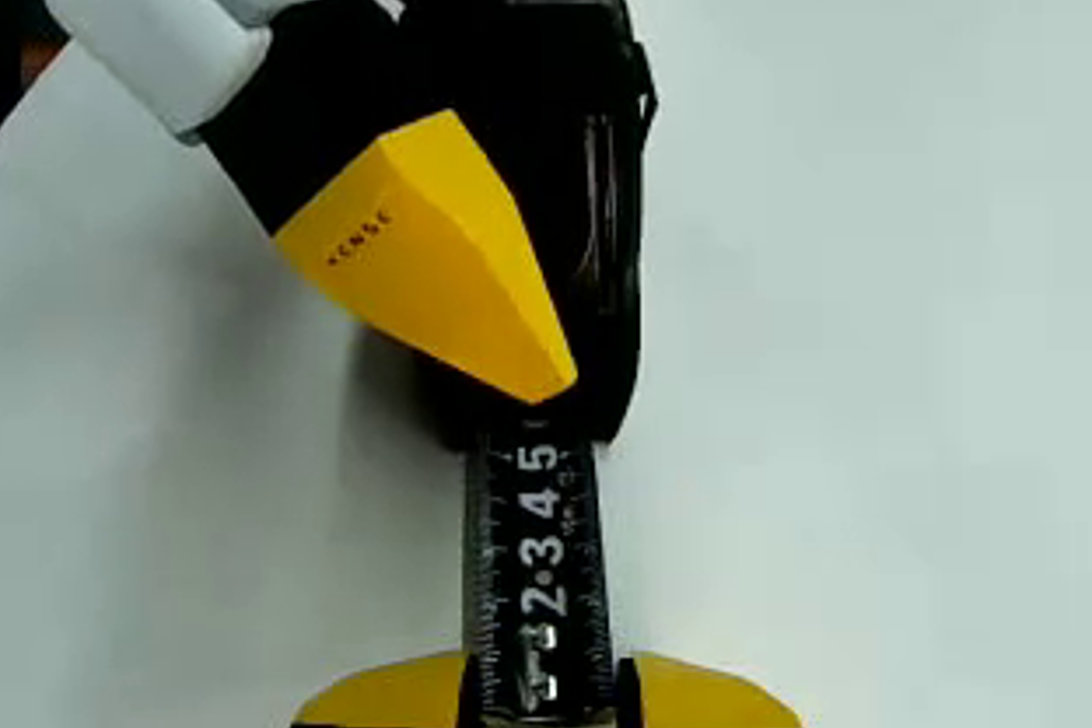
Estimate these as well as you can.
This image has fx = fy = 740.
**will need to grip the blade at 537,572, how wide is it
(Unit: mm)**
About 20mm, judging by the image.

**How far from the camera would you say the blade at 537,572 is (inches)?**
The blade at 537,572 sits about 4.7in away.

